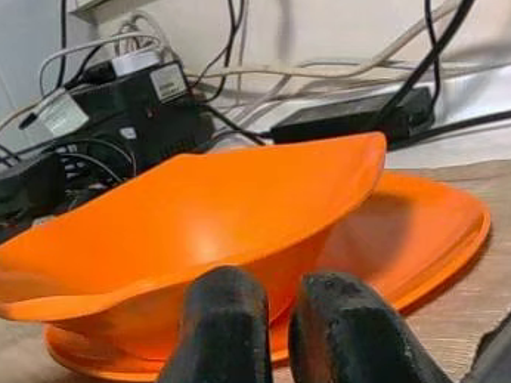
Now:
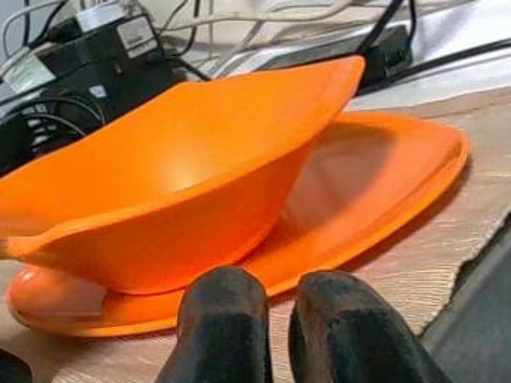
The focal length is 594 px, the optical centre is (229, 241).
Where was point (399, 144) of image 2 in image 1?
[423, 210]
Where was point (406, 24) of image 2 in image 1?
[430, 86]
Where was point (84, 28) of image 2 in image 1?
[119, 73]
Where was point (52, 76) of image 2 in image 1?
[85, 116]
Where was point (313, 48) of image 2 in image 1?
[339, 103]
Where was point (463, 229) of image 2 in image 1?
[484, 300]
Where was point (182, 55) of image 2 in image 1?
[210, 101]
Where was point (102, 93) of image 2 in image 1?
[133, 135]
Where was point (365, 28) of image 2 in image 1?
[390, 87]
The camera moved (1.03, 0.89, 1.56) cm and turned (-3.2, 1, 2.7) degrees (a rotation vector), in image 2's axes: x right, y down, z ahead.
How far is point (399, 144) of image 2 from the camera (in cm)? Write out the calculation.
In image 1: (423, 210)
Lens distortion: small
With the camera's turn undone = (423, 210) rotated by (3.2, -1, -2.7) degrees = (410, 168)
Disparity in y = 168 − 144 = 24 px
Pixels from centre = 168 − 241 = -73 px
Depth = (focal length × move down − pixels from centre × move ahead) ÷ disparity = (594 × 0.89 − (-73) × 1.56) ÷ 24 = (528.66 − (-113.88)) ÷ 24 = 642.54 ÷ 24 = 26.8 cm
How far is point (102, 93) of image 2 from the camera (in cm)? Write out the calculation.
In image 1: (133, 135)
Lens distortion: small
With the camera's turn undone = (133, 135) rotated by (3.2, -1, -2.7) degrees = (115, 105)
Disparity in x = 115 − 102 = 13 px
Pixels from centre = 115 − 229 = -114 px
Depth = (focal length × move right − pixels from centre × move ahead) ÷ disparity = (594 × 1.03 − (-114) × 1.56) ÷ 13 = (611.82 − (-177.84)) ÷ 13 = 789.66 ÷ 13 = 60.7 cm
